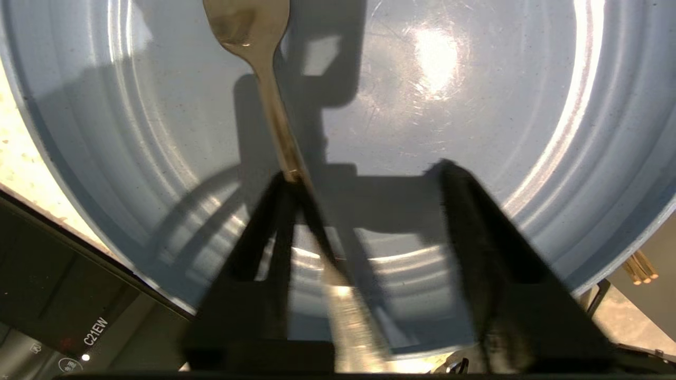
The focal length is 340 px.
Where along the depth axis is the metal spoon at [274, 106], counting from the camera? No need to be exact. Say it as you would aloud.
Eleven centimetres
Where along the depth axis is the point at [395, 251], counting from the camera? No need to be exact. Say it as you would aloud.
Fourteen centimetres
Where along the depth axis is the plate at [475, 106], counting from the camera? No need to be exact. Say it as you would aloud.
Twelve centimetres
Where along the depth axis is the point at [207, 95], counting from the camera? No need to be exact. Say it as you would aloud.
Twelve centimetres
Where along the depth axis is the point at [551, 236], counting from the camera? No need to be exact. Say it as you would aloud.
Thirteen centimetres
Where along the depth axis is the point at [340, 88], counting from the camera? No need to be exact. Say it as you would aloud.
Twelve centimetres
